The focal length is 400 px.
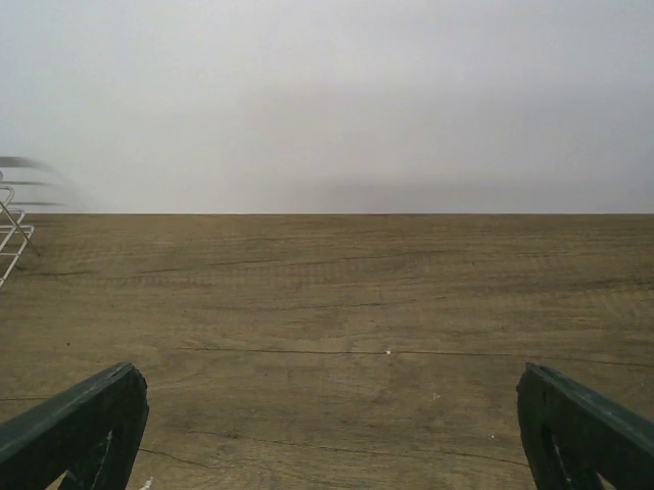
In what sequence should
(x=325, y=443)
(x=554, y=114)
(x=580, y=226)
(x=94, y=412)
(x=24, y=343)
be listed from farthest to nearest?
(x=580, y=226) > (x=24, y=343) > (x=554, y=114) > (x=325, y=443) > (x=94, y=412)

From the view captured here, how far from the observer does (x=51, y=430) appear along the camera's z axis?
0.06m

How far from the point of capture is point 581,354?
0.35 metres

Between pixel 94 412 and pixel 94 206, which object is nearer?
pixel 94 412

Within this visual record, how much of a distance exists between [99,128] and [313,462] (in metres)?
0.37

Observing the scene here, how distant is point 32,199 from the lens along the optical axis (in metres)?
0.48

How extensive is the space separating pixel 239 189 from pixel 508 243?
11.80 inches

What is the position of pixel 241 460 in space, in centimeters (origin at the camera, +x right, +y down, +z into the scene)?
(-6.7, 17.3, 31.6)

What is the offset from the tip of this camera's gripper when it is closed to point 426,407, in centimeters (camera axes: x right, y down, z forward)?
(8.3, 10.1, 23.5)

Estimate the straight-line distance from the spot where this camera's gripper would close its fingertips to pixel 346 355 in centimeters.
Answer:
27.7

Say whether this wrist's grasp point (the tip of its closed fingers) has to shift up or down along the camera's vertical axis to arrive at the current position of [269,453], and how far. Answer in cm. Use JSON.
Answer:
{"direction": "down", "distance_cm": 13.3}

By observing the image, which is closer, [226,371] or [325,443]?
[325,443]

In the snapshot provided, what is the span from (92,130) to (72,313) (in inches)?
7.44

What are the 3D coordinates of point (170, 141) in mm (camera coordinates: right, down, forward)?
(-155, -104, 398)

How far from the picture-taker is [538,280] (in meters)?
0.40

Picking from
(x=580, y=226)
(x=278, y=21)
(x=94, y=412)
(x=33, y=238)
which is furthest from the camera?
(x=33, y=238)

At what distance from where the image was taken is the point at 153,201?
1.552ft

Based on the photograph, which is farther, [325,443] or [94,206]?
[94,206]

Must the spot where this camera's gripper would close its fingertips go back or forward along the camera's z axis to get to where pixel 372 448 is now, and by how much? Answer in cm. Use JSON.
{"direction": "forward", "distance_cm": 22.0}

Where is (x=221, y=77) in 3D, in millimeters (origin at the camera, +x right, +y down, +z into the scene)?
(-88, -143, 337)

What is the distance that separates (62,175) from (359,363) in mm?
387

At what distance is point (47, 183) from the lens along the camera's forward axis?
1.508ft

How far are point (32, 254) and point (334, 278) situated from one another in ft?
1.17

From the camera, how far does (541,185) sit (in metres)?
0.41

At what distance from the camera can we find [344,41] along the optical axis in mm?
307

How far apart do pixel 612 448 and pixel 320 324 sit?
0.33 m

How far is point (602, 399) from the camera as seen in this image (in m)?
0.07
